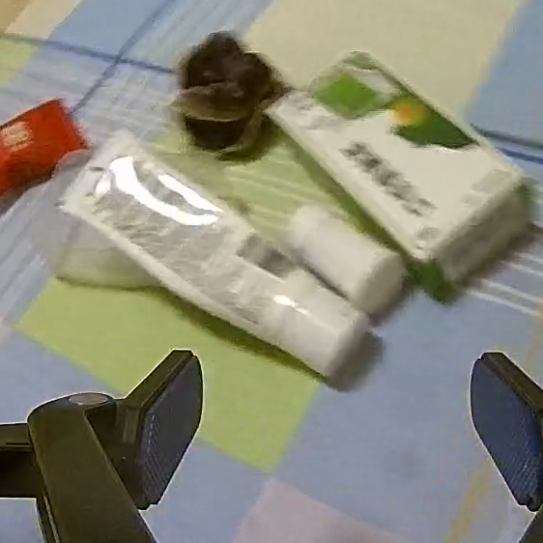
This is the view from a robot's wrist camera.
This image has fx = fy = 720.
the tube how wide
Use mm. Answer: 39 mm
